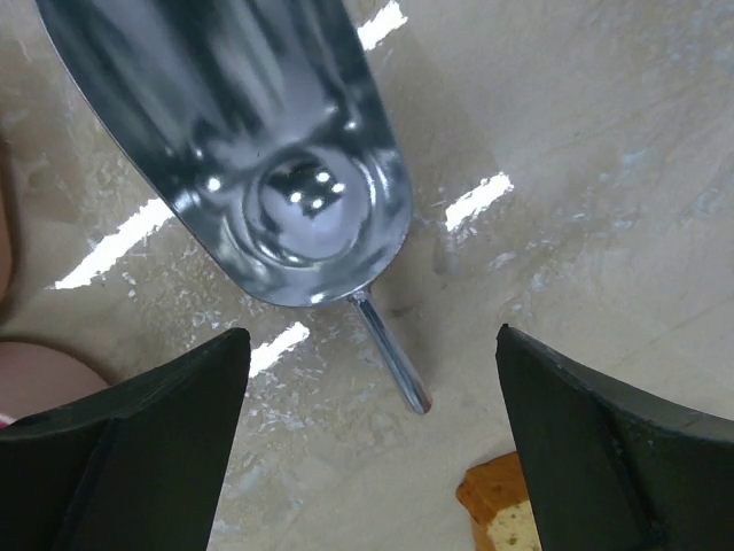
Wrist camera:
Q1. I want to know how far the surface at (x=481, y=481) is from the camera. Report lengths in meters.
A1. 0.201 m

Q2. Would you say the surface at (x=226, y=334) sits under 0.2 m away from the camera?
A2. yes

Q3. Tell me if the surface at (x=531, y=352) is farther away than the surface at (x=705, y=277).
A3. no

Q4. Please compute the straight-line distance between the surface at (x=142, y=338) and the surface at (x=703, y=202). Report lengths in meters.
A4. 0.223 m

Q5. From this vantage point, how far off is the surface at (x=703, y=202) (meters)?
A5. 0.172 m

